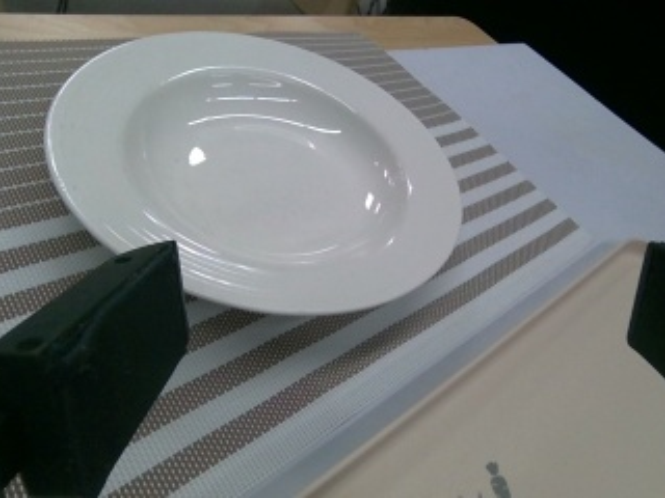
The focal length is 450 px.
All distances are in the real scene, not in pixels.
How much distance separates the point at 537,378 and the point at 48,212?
257mm

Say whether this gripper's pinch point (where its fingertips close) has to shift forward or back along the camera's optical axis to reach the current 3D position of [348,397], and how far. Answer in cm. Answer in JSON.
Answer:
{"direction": "forward", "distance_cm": 9.0}

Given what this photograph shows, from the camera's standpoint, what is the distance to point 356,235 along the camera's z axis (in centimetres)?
25.0

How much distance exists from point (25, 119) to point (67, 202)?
0.11 meters

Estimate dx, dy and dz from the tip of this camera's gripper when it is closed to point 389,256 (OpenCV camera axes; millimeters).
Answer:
(12, 2, 114)

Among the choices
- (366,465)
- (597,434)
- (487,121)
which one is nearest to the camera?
(366,465)

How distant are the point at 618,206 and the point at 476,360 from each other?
266 millimetres

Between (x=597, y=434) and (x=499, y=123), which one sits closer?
(x=597, y=434)

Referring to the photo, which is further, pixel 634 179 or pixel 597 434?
pixel 634 179

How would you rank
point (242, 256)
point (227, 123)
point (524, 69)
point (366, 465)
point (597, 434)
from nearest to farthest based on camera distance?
point (366, 465)
point (242, 256)
point (597, 434)
point (227, 123)
point (524, 69)

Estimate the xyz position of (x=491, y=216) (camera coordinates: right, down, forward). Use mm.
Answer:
(115, -23, 319)

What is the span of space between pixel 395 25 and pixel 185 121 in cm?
36.9

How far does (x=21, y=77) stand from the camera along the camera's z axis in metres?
0.27

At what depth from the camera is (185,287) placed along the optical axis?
0.566 ft

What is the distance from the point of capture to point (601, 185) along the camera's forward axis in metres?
0.40

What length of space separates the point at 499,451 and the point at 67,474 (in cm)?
19.1

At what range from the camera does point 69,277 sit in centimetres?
20.0

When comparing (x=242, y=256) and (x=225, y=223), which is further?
(x=225, y=223)

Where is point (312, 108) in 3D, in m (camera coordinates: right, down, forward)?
(-0.013, -0.094, 0.304)

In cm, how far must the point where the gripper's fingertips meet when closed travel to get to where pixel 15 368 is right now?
7.8

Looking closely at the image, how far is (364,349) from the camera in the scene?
0.720 ft

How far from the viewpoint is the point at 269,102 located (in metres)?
0.30

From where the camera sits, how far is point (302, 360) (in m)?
0.21

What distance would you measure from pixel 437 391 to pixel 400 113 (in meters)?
0.19

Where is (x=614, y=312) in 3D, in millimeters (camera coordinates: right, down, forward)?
(187, 42, 287)

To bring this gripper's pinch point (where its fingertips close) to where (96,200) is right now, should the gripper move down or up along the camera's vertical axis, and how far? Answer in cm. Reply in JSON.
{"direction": "up", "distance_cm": 2.2}

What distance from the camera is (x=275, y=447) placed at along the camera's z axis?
180mm
